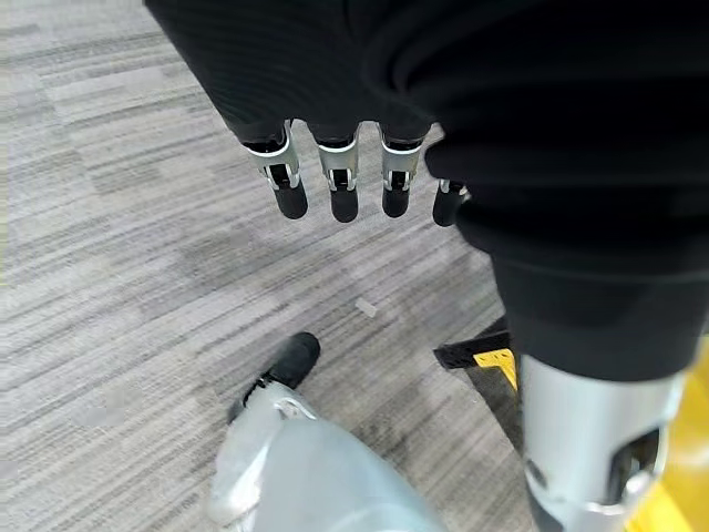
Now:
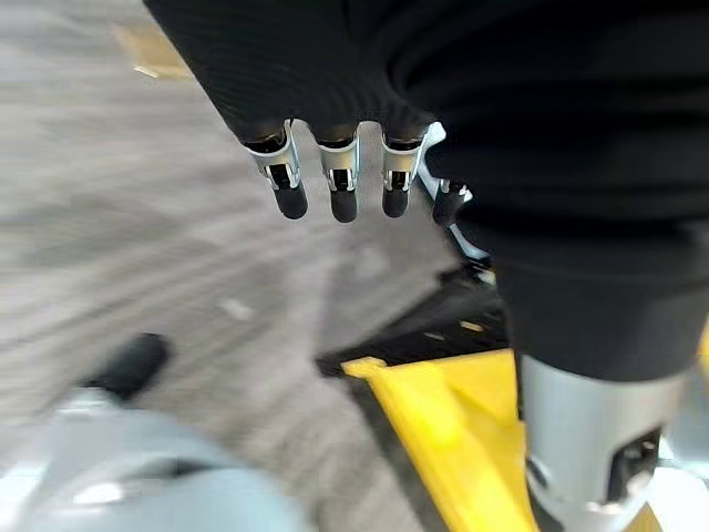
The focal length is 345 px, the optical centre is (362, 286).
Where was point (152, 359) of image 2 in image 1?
[309, 354]
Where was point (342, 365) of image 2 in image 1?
[468, 355]
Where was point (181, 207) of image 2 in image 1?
[313, 224]
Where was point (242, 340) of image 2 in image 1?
[373, 335]
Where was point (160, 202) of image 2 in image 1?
[297, 221]
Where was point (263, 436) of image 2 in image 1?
[400, 420]
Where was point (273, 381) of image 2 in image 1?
[403, 371]
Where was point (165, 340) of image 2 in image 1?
[317, 338]
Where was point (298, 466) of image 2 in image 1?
[433, 448]
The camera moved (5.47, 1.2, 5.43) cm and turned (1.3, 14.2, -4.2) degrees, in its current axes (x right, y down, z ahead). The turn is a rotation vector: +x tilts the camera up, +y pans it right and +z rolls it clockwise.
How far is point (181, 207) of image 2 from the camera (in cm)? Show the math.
In image 1: (313, 224)
Lens distortion: small
Corrected for the turn = (313, 224) rotated by (-1.3, -14.2, 4.2) degrees = (226, 221)
Shift in x = 226 - 181 = 45 px
Pixels from centre = 226 - 362 = -136 px
Depth = (focal length × move right - pixels from centre × move ahead) / shift = (345 × 5.47 - (-136) × 5.43) / 45 = (1887.15 - (-738.48)) / 45 = 2625.63 / 45 = 58.3 cm
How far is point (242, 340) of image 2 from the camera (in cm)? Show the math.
In image 1: (373, 335)
Lens distortion: small
Corrected for the turn = (373, 335) rotated by (-1.3, -14.2, 4.2) degrees = (282, 342)
Shift in x = 282 - 242 = 40 px
Pixels from centre = 282 - 362 = -80 px
Depth = (focal length × move right - pixels from centre × move ahead) / shift = (345 × 5.47 - (-80) × 5.43) / 40 = (1887.15 - (-434.4)) / 40 = 2321.55 / 40 = 58.0 cm
